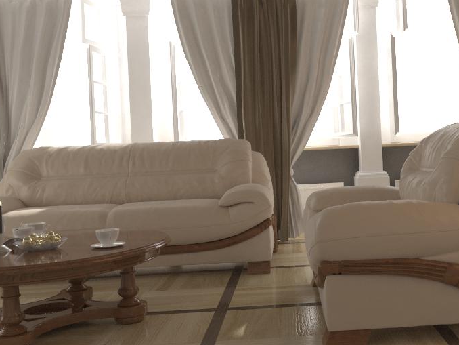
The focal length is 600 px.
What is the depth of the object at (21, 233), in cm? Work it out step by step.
Opposite edges: (6, 243), (34, 225)
Actual size ≈ 16.0 cm
Size in the image = √((34 - 6)² + (243 - 225)²) = 33 px
Distance = focal length · actual size / size in the image = 600 · 16.0 / 33 = 290.9 cm
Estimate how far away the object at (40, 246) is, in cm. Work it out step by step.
Opposite edges: (13, 244), (66, 239)
Actual size ≈ 24.5 cm
Size in the image = √((66 - 13)² + (244 - 239)²) = 53 px
Distance = focal length · actual size / size in the image = 600 · 24.5 / 53 = 277.4 cm
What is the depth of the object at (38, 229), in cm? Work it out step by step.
Opposite edges: (24, 226), (50, 226)
Actual size ≈ 13.6 cm
Size in the image = 50 - 24 = 26 px
Distance = focal length · actual size / size in the image = 600 · 13.6 / 26 = 313.8 cm
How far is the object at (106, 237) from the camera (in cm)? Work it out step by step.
Opposite edges: (95, 232), (119, 232)
Actual size ≈ 10.9 cm
Size in the image = 119 - 95 = 24 px
Distance = focal length · actual size / size in the image = 600 · 10.9 / 24 = 272.5 cm
